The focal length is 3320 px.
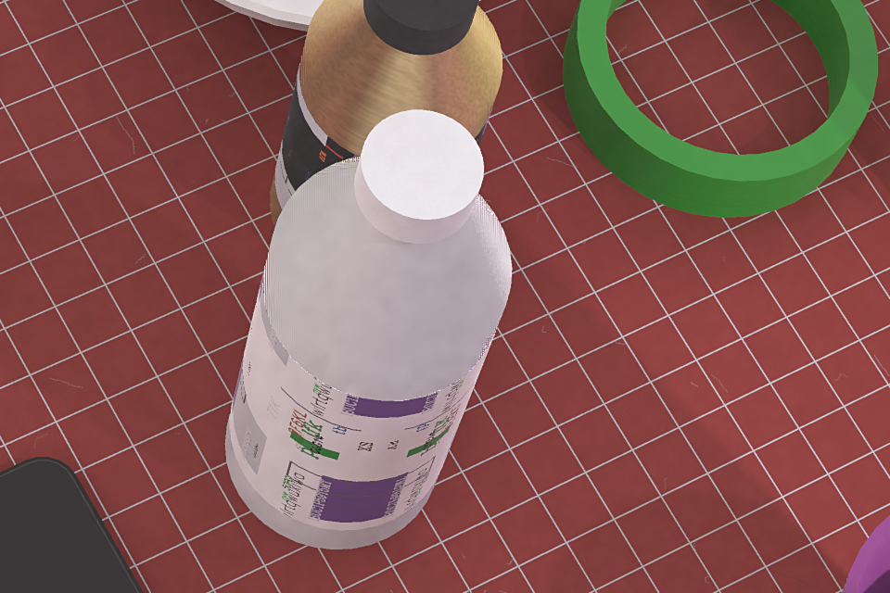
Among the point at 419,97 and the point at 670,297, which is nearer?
the point at 419,97

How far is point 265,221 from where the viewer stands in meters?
0.985

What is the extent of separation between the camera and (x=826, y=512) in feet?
3.189

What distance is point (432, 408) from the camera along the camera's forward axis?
863mm

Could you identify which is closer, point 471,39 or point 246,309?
point 471,39

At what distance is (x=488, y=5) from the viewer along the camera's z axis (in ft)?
3.379

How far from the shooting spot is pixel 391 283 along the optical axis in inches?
32.20

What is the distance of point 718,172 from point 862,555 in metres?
0.175

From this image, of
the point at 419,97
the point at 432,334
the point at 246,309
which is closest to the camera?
the point at 432,334

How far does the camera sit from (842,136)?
1.001m

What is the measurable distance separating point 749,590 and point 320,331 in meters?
0.189

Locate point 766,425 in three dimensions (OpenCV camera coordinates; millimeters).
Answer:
(95, 38, 981)

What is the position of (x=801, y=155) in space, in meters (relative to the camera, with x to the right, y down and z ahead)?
(0.107, -0.042, 0.996)

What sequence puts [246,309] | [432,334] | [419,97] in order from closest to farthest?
[432,334] < [419,97] < [246,309]

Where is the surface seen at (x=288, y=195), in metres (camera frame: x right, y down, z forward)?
(-0.045, -0.029, 0.960)

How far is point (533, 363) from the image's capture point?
0.978 meters

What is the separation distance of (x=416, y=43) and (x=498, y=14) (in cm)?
15.6

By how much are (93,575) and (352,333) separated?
13.6 cm

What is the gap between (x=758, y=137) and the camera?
1.024m

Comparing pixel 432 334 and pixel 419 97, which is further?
pixel 419 97

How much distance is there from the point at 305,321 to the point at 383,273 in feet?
0.094

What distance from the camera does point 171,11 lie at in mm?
1011

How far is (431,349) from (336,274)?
0.104ft
